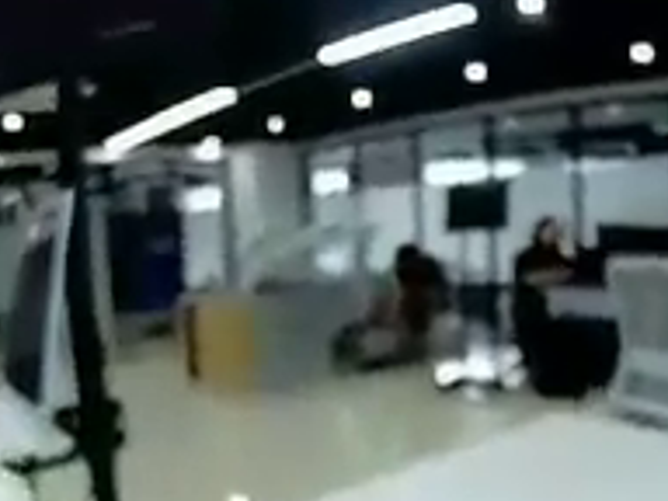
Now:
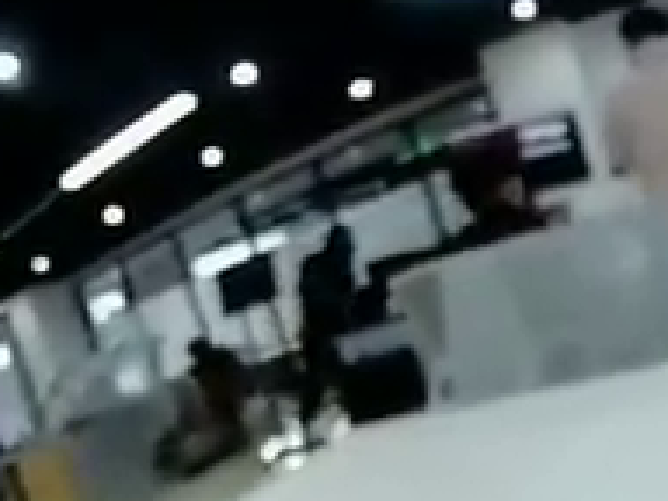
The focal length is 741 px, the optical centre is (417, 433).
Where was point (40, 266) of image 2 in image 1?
[274, 125]
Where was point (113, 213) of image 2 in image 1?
[361, 97]
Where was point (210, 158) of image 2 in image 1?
[473, 73]
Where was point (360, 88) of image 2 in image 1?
[640, 52]
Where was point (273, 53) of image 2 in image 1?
out of view
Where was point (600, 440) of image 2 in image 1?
out of view
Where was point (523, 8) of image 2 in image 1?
out of view
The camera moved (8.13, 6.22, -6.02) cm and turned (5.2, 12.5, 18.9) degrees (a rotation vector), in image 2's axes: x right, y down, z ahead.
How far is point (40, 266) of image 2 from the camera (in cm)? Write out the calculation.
Same point in image 1: (274, 125)
Lens distortion: too large to triangulate
Estimated depth ≈ 523.4 cm
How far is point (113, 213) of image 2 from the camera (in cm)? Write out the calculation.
Same point in image 1: (361, 97)
Lens distortion: too large to triangulate
Estimated depth ≈ 541.2 cm
